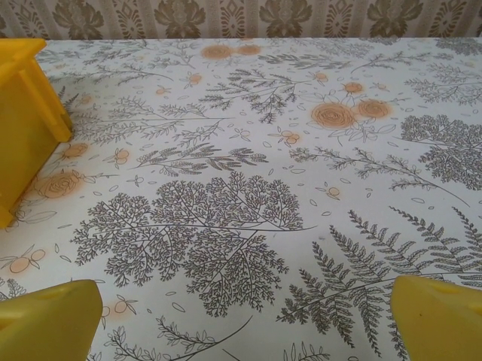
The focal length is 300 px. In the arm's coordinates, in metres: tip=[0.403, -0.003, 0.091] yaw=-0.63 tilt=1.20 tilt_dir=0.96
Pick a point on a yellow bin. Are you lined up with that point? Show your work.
Yellow bin: pixel (35, 122)
Spot straight below the gripper: (251, 353)
Error right in the image ≈ -0.164 m
Error up in the image ≈ 0.154 m
Image right, in the arm's axes = (cos(yaw), sin(yaw)) = (cos(-0.63), sin(-0.63)) = (0.808, -0.589)
Image up, in the arm's axes = (-sin(yaw), cos(yaw)) = (0.589, 0.808)
Move = error right · image right + error up · image up = -0.164 · (0.808, -0.589) + 0.154 · (0.589, 0.808) = (-0.042, 0.221) m
Target = tip + move = (0.403, -0.003) + (-0.042, 0.221) = (0.361, 0.218) m
Distance to move = √((-0.042)² + 0.221²) = 0.225 m
Lined up (within 0.02 m)? 0.225 ≥ 0.02, so no
